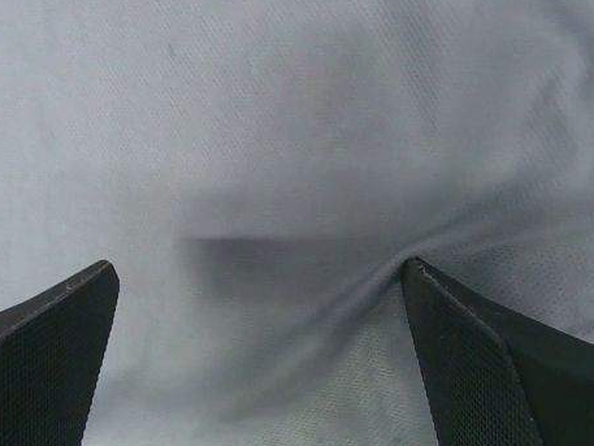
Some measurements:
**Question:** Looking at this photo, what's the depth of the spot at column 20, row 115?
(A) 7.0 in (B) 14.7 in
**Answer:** (A)

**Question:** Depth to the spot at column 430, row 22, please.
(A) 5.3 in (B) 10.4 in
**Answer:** (A)

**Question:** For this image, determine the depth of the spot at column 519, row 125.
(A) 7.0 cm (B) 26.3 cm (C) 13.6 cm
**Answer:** (C)

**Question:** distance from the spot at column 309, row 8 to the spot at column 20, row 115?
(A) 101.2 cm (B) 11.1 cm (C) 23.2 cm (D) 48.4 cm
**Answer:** (B)

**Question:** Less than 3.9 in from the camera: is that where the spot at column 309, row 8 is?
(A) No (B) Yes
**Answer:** (A)

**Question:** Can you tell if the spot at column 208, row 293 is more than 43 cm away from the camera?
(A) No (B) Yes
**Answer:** (A)

